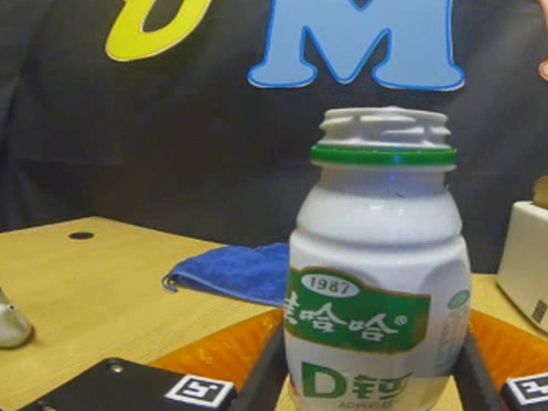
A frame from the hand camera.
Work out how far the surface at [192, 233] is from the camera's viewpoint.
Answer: 64.3 centimetres.
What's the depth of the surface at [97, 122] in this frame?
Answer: 60.7 centimetres.
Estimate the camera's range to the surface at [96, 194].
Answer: 66.0 centimetres.
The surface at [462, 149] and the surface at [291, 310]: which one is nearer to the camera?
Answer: The surface at [291, 310].
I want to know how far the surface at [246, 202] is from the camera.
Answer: 58.5 centimetres.
